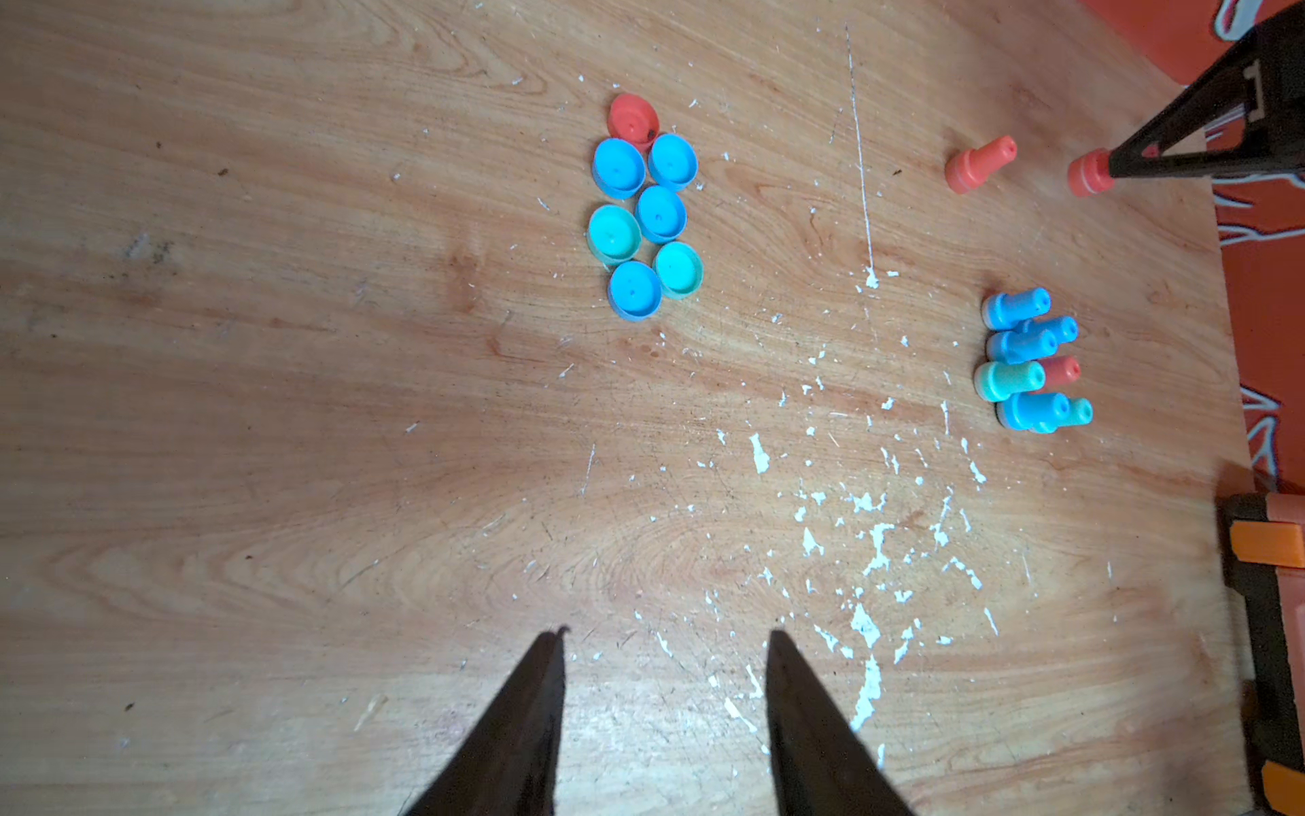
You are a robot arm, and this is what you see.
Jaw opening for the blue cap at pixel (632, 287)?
1.1 in
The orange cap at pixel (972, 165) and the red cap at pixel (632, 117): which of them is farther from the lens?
the orange cap
